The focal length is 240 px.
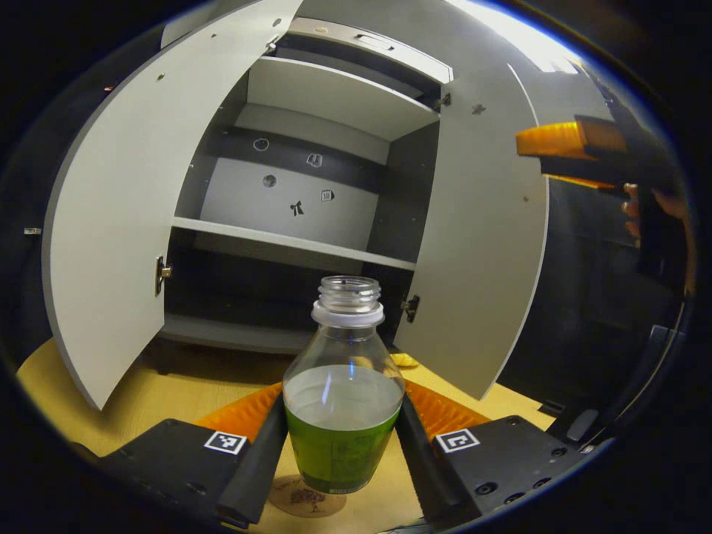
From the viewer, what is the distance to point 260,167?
566 millimetres

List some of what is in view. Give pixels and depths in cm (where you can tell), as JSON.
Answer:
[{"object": "bottle", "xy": [343, 400], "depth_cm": 9.1}, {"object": "round coaster", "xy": [305, 500]}, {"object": "grey cabinet", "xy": [311, 193], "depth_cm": 64.0}]

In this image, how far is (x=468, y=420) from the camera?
0.267 feet

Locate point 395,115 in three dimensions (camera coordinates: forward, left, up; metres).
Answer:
(0.539, -0.121, 0.489)

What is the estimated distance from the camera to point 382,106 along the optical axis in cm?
50.5

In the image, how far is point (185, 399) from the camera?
0.280 metres

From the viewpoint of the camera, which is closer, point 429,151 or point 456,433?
point 456,433

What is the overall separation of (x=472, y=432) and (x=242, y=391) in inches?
17.76

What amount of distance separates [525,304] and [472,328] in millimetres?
102

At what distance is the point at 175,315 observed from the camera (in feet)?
1.145

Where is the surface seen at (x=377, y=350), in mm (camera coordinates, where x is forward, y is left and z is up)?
(109, -11, -46)

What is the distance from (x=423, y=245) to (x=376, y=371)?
1.370 ft

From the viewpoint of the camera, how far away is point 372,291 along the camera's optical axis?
0.109m

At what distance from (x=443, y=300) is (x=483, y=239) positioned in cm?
14.2

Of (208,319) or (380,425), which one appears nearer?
(380,425)

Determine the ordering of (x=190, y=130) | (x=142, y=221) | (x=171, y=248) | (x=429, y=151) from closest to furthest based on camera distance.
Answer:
(x=142, y=221) → (x=190, y=130) → (x=171, y=248) → (x=429, y=151)

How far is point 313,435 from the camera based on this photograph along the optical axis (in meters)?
0.087

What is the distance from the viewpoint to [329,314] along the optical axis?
10.4cm
